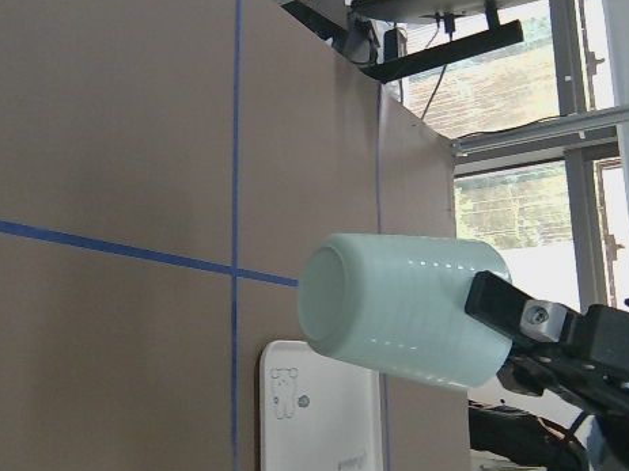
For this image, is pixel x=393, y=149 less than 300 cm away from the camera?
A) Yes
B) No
A
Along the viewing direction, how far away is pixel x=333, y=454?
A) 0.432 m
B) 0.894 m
B
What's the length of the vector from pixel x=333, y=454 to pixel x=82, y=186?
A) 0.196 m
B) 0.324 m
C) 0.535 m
C
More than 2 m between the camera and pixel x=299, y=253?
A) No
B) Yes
A
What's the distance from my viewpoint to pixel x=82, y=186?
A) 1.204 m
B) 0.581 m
B
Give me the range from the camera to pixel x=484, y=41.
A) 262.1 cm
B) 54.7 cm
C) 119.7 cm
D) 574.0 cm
C
